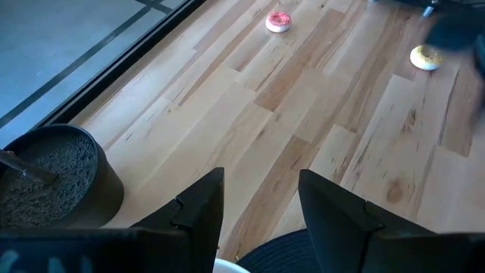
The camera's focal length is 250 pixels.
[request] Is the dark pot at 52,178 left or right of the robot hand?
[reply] left
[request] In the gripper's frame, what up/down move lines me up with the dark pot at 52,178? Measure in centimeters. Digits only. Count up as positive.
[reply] -7.2
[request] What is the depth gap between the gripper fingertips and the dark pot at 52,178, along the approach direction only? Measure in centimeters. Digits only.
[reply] 13.1
